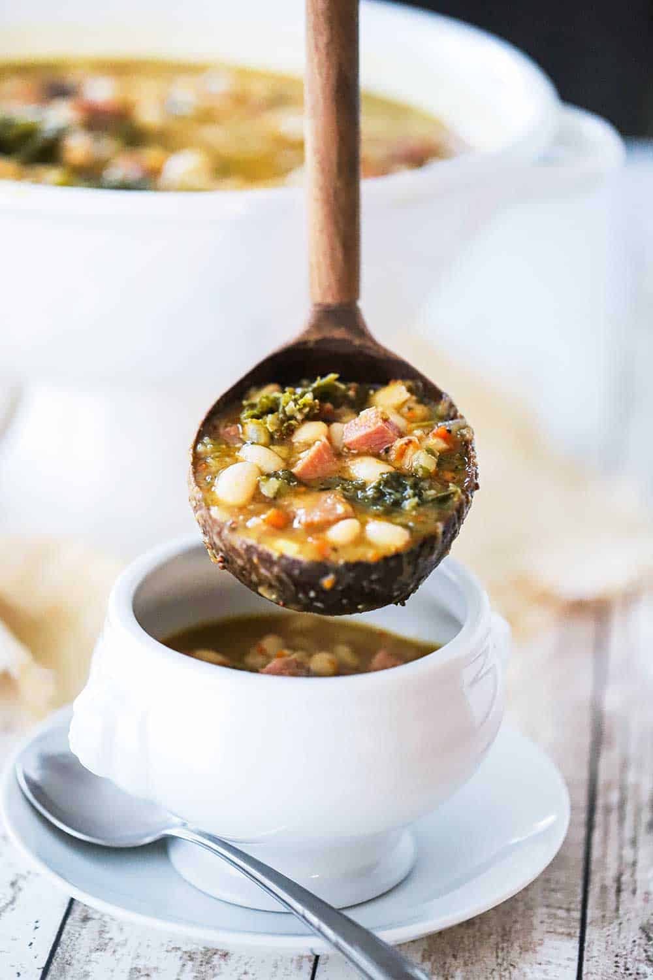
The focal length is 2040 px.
[request] How big is the white soup bowl at 291,728 along its longest side in cm?
[reply] 11.9
[request] Could a parallel gripper set to 5.8 centimetres close around the spoon bowl at 309,575? Write 1 for yes and 0 for no.
[reply] 0
[request] The diced ham at 370,432 width in cm?
[reply] 1.3
